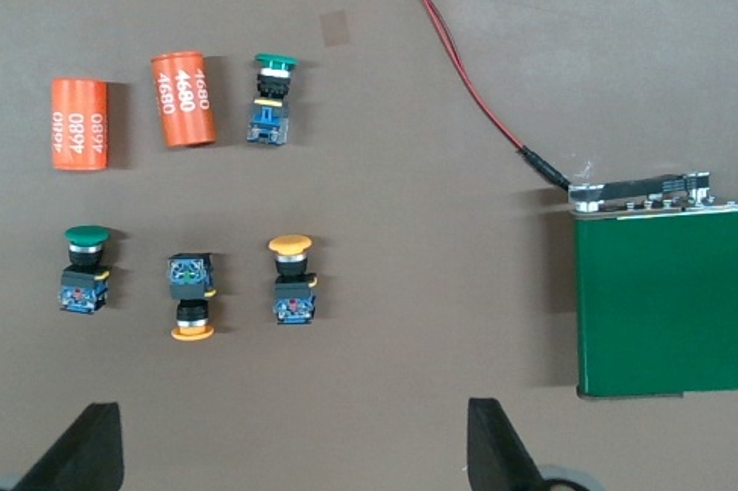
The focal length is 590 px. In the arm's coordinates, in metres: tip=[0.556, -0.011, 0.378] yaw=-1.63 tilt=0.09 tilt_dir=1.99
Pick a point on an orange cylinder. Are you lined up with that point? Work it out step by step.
Orange cylinder: at (187, 125)
Going straight down, the gripper lands at: (357, 204)
Error right in the image ≈ -0.147 m
Error up in the image ≈ 0.077 m
Image right, in the arm's axes = (cos(yaw), sin(yaw)) = (cos(-1.63), sin(-1.63)) = (-0.059, -0.998)
Image up, in the arm's axes = (-sin(yaw), cos(yaw)) = (0.998, -0.059)
Move = error right × image right + error up × image up = -0.147 × (-0.059, -0.998) + 0.077 × (0.998, -0.059) = (0.086, 0.142) m
Goal = tip + move = (0.556, -0.011) + (0.086, 0.142) = (0.642, 0.131) m
Length of the move = √(0.086² + 0.142²) = 0.166 m
Lined up (within 0.02 m)? 0.166 ≥ 0.02, so no
